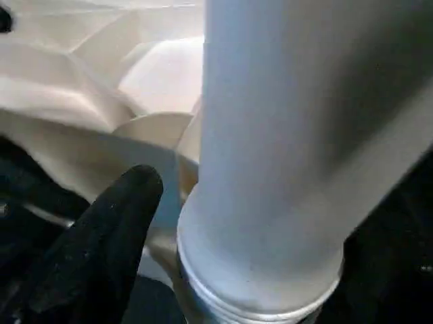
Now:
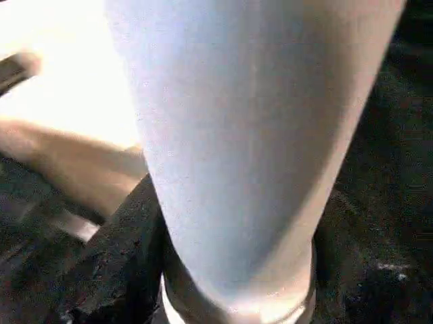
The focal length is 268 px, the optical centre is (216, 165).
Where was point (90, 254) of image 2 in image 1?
on the gripper
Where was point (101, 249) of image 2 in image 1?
on the gripper
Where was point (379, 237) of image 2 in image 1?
on the gripper
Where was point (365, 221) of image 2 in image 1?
on the gripper
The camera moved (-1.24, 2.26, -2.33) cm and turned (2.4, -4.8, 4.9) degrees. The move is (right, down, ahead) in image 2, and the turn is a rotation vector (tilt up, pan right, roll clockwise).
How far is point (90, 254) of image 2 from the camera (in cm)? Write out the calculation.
In image 1: it moves with the camera, so can't triangulate
Depth ≈ 6.3 cm
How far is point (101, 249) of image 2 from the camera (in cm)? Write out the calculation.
In image 1: it moves with the camera, so can't triangulate
Depth ≈ 6.5 cm
